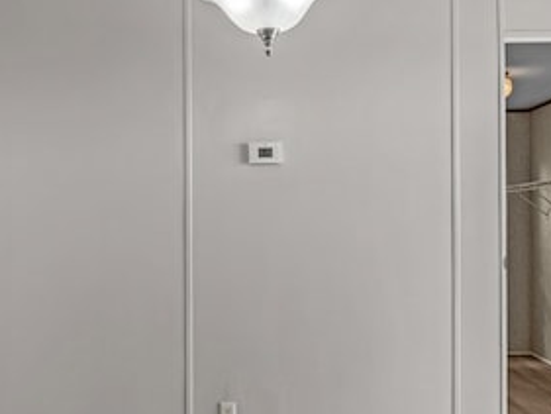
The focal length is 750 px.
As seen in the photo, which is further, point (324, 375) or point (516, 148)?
point (516, 148)

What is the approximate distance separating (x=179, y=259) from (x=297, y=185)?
633 mm

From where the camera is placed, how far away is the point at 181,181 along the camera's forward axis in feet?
11.1

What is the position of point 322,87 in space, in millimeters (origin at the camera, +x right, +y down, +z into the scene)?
(210, -545, 3404)

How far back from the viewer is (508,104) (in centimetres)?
697

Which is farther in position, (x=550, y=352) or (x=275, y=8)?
(x=550, y=352)

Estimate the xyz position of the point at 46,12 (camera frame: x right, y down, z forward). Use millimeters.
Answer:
(-1046, -884, 3327)

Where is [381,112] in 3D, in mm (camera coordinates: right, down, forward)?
(476, -428, 3416)

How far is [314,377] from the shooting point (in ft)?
11.2

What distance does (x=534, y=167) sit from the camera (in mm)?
6986

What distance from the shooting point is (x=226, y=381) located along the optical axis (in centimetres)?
339

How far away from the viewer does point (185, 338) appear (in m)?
3.38

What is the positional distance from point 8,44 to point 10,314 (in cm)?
123

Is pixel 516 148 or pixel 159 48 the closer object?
pixel 159 48

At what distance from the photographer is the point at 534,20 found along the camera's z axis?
3479 millimetres

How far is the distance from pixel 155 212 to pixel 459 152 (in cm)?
141

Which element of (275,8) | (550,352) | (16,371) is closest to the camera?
(275,8)

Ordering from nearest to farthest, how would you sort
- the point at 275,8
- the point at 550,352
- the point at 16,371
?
the point at 275,8
the point at 16,371
the point at 550,352

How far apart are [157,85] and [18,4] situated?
0.73 meters

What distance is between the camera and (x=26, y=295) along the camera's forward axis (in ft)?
10.9

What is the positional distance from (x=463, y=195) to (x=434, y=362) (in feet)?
2.52

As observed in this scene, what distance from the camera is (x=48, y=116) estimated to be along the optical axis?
3.33 m

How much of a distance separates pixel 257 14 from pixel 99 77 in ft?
5.30
